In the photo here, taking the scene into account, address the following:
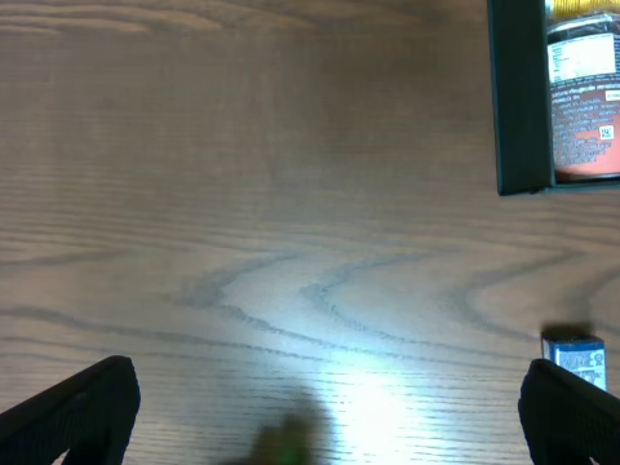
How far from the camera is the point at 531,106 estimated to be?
0.899 feet

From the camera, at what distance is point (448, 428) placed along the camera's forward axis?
1.114ft

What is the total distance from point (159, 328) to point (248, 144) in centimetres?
17.2

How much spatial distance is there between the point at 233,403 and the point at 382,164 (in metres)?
0.234

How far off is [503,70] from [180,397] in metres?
0.371

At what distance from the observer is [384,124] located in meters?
0.332

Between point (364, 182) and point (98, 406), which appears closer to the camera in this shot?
point (98, 406)

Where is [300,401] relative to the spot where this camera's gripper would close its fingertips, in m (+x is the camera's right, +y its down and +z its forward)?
(-0.010, 0.107, 0.254)

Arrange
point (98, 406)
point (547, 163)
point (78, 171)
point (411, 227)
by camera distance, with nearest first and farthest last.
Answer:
point (98, 406) → point (547, 163) → point (411, 227) → point (78, 171)

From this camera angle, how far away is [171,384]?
14.11 inches

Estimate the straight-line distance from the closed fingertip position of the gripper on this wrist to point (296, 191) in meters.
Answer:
0.255

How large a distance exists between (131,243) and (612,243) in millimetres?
390

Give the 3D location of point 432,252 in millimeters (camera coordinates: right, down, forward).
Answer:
(98, 16, 334)

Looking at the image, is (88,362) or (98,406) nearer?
(98,406)

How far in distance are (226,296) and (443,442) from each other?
0.216m

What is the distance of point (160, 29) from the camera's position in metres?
0.344

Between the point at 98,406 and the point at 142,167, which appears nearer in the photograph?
the point at 98,406

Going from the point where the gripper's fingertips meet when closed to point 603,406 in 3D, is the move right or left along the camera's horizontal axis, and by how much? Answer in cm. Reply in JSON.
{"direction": "right", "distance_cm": 4.6}

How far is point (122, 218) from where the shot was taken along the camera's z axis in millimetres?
355

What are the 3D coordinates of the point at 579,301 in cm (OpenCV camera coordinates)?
(21.5, 5.5, 32.5)

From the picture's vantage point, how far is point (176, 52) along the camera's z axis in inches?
13.54

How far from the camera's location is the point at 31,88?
1.170 ft

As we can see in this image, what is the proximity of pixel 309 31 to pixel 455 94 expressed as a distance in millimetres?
126

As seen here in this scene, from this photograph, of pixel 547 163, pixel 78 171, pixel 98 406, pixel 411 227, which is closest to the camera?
pixel 98 406

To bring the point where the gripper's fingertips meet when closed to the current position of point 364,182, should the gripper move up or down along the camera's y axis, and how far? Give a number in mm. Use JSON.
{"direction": "up", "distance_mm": 74}

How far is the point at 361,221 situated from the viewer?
33.7cm

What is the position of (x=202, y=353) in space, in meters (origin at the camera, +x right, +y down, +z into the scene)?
(-0.090, 0.101, 0.355)
